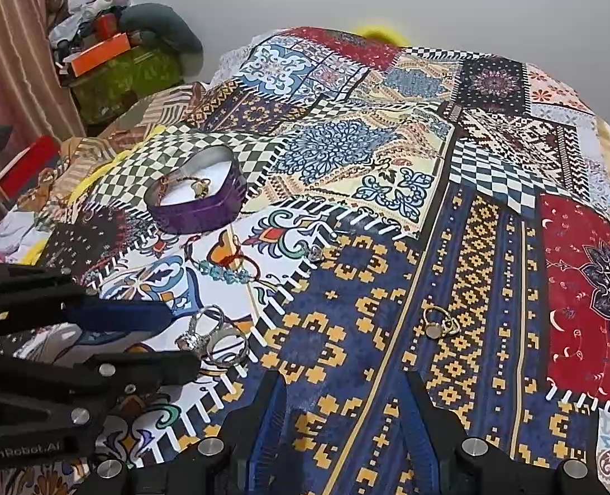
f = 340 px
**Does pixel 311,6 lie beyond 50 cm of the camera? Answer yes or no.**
Yes.

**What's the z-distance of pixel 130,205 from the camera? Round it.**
Somewhere near 36 cm.

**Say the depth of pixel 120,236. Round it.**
About 33 cm.

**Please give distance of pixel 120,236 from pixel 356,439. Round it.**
Best guess: 31 cm.

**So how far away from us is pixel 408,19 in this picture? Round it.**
Somewhere near 110 cm.

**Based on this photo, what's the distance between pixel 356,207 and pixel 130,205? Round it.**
Roughly 26 cm in a straight line.

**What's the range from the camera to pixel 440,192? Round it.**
About 25 cm from the camera.

